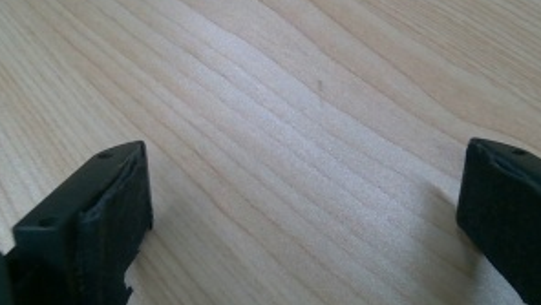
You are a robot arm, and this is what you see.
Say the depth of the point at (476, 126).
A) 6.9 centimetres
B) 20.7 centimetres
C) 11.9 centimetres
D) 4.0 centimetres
C) 11.9 centimetres
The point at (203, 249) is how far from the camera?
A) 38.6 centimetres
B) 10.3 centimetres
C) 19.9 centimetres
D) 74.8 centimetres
B) 10.3 centimetres
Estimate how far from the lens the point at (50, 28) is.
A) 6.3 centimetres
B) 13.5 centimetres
B) 13.5 centimetres
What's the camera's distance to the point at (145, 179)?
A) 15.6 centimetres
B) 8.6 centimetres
B) 8.6 centimetres
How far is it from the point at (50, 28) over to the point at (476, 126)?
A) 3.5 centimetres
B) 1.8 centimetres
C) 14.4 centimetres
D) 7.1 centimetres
C) 14.4 centimetres
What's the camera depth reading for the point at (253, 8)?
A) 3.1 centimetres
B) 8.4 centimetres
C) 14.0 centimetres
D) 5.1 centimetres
C) 14.0 centimetres
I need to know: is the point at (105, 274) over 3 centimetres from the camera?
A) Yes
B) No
A) Yes
